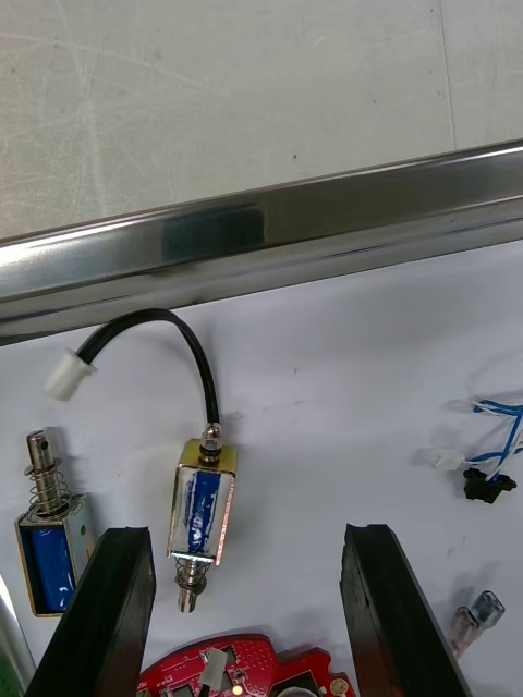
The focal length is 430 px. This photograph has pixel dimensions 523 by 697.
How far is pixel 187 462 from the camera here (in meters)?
0.12

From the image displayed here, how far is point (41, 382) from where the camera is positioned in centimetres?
11.7

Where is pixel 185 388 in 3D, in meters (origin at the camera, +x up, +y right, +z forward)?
(-0.014, -0.018, 0.121)

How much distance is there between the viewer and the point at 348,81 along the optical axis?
0.364ft

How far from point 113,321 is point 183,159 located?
1.84 inches

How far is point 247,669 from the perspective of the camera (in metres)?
0.14

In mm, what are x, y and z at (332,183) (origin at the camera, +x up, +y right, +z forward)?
(31, 16, 85)

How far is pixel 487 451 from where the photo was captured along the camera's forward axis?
0.442 feet

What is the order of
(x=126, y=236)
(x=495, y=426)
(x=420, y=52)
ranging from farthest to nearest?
(x=495, y=426), (x=420, y=52), (x=126, y=236)

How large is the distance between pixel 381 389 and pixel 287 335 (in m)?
0.03

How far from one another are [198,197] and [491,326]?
0.09 m

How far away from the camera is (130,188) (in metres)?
0.11

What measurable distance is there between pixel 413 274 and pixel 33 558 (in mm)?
132

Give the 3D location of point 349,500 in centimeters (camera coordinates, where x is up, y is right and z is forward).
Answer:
(-5.1, 3.1, 13.3)

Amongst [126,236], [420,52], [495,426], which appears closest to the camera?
[126,236]

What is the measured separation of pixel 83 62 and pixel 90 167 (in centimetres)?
2.5

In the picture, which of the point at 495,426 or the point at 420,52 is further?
the point at 495,426

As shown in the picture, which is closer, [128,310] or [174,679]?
[128,310]

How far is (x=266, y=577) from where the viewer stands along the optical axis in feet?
0.45

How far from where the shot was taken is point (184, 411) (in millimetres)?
123

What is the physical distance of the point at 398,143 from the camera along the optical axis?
0.378ft

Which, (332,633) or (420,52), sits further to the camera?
(332,633)
